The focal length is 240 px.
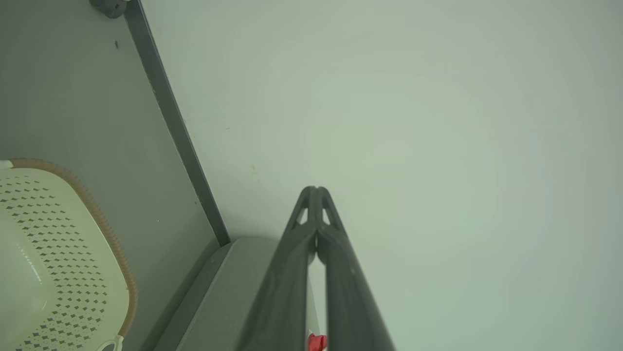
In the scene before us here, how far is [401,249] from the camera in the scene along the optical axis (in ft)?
2.583

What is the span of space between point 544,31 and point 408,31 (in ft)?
0.862

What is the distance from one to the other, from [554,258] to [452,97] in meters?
0.638

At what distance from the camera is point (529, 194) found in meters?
0.614

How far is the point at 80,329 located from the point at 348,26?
0.730m

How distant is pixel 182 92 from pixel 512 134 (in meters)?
0.828

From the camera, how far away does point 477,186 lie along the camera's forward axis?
62.9 cm

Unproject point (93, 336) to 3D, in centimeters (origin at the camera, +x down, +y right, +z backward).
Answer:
(22.9, -33.9, -34.0)

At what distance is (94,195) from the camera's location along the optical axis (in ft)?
1.513

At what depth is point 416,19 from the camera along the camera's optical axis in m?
0.464

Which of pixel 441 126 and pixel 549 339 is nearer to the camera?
pixel 441 126

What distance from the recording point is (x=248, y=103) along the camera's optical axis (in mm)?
602

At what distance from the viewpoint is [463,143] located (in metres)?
0.576

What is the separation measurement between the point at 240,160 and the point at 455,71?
58.5 centimetres

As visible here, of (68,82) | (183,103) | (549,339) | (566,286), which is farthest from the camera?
(549,339)

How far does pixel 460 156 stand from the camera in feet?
1.955

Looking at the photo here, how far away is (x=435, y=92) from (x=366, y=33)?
0.204 metres

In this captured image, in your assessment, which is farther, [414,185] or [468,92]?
[414,185]

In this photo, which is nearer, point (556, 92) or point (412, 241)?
point (556, 92)

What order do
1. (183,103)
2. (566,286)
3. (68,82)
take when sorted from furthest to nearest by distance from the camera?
(566,286)
(183,103)
(68,82)

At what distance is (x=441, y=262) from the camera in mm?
786

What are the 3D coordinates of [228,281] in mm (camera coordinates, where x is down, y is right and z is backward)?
(266, -241, -663)

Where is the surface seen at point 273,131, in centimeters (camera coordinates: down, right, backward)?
(-15.0, -10.7, -63.3)
